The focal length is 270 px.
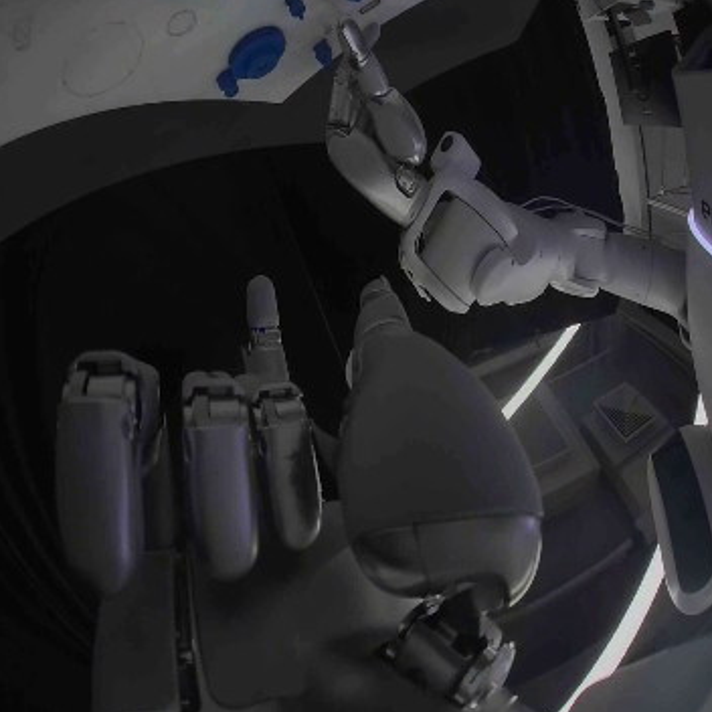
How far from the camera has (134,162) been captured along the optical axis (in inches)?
9.20

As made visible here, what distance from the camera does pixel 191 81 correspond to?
0.592ft

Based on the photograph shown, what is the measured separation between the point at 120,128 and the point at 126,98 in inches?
1.77

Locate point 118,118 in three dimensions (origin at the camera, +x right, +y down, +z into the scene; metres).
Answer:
(-0.217, -0.180, 0.150)

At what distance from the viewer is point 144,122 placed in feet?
0.609

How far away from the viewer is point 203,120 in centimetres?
26.3

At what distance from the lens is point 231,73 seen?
199 millimetres

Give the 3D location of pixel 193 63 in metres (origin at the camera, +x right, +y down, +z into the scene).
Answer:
(-0.142, -0.215, 0.160)

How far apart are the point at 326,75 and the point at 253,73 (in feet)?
0.620

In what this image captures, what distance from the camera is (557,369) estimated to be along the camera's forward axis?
2.156 meters

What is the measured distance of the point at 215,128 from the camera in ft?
0.991

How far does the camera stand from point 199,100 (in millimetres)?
219

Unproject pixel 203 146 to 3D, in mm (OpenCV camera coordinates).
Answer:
(-231, -262, 327)

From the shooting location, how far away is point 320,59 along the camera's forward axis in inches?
9.81
